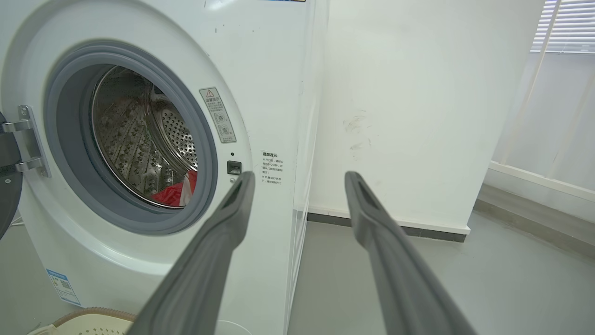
Q1. What distance separates the wall at [418, 117] from the camera? Measure in cm. Number only.
A1. 85.4

Q2. How far away from the viewer does the clothes at [175, 192] sit? Measure in cm. Number only.
A2. 63.0

Q3. Give the 3D distance separating the wall at [418, 117] and the spot at pixel [176, 33]. Measure in cm. Number only.
A3. 83.0

Q4. At what distance from the camera does the spot at pixel [175, 30] appear? Measure in cm. Number only.
A4. 29.5

Q5. So how far is the spot at pixel [202, 147] from the spot at pixel [265, 263]? Measure in cm. Number only.
A5. 22.0

Q6. Looking at this photo, what's the depth of the spot at pixel [187, 73]? Measure in cm. Number only.
A6. 31.9

